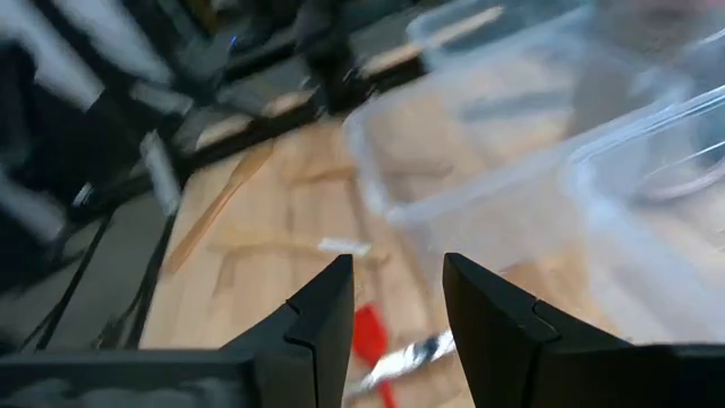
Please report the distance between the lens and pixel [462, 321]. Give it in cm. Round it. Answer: approx. 9 cm
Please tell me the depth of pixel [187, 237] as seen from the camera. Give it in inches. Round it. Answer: approx. 25 in
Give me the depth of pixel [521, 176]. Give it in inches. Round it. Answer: approx. 10 in
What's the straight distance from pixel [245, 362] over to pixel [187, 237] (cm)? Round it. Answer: approx. 66 cm
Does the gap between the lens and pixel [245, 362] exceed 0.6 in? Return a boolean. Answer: true
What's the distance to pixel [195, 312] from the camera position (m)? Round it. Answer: approx. 0.47 m
